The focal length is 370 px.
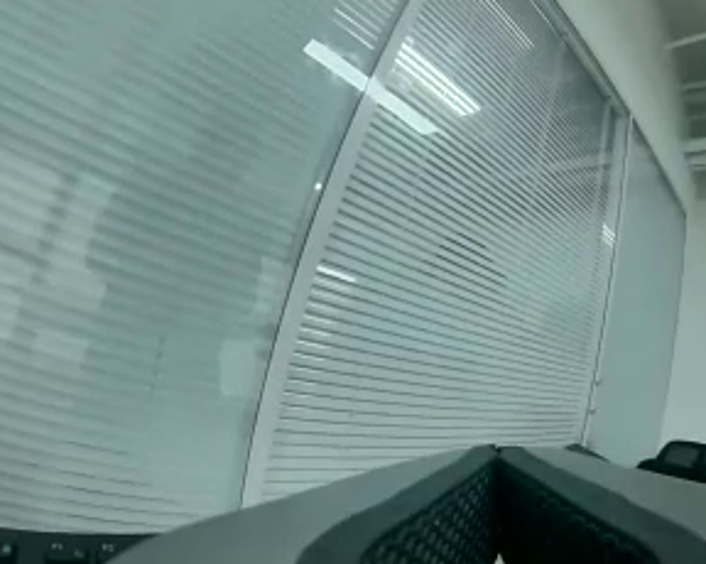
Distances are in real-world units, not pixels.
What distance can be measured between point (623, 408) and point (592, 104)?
121.4cm

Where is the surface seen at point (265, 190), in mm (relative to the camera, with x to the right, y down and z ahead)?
(-133, -135, 570)

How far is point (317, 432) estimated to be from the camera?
0.615 meters

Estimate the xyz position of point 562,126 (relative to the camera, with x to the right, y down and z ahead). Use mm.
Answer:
(595, -479, 924)

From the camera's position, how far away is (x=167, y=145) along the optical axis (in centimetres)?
50.1

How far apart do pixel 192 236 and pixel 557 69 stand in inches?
42.21

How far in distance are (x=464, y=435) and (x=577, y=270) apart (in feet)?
2.015

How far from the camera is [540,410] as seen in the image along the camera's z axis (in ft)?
2.960

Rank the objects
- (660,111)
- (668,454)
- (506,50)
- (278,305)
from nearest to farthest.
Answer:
(278,305) < (506,50) < (668,454) < (660,111)

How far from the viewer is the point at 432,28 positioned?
0.689 meters

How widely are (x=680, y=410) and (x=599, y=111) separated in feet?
5.388

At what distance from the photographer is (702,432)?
4.159 feet

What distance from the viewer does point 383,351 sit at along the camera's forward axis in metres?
0.670

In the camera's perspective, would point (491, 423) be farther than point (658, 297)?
No

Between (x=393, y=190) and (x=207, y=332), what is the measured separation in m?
0.384

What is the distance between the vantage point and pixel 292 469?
594 millimetres

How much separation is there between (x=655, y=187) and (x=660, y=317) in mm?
655

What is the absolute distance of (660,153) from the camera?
1.276 metres

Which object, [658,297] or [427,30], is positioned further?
[658,297]

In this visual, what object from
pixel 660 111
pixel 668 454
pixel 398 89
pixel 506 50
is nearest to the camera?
pixel 398 89

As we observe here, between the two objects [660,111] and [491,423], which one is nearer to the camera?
[491,423]

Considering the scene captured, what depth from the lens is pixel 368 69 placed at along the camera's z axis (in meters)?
0.632

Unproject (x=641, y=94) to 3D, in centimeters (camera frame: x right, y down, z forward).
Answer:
(118.7, -85.2, 116.1)
